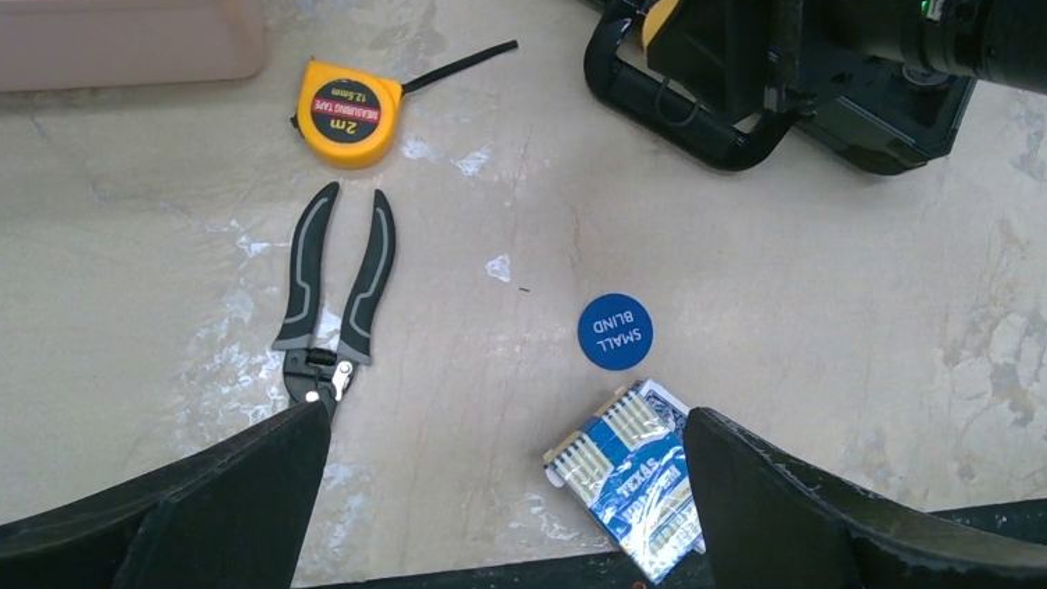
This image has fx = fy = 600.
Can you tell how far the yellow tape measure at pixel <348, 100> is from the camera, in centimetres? approx. 35.4 cm
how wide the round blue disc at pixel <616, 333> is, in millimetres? approx. 48 mm
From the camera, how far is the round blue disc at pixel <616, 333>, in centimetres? approx. 38.4 cm
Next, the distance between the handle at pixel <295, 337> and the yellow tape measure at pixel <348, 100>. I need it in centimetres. approx. 14.3 cm
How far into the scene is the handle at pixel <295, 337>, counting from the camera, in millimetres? approx. 345 mm
